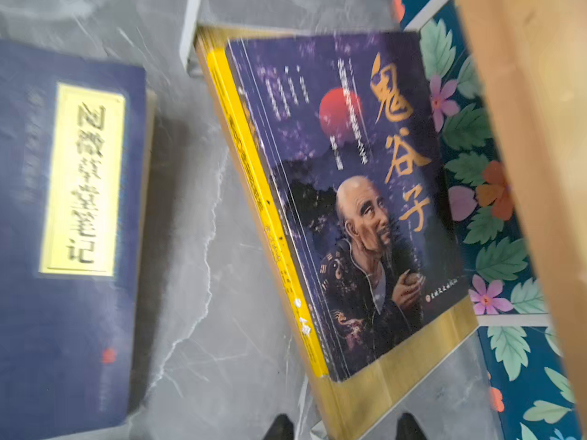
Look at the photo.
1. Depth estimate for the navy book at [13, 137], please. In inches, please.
6.2 in
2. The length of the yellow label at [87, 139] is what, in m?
0.093 m
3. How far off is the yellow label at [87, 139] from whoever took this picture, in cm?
16.8 cm
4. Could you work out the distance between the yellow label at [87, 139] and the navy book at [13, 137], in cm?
3.0 cm
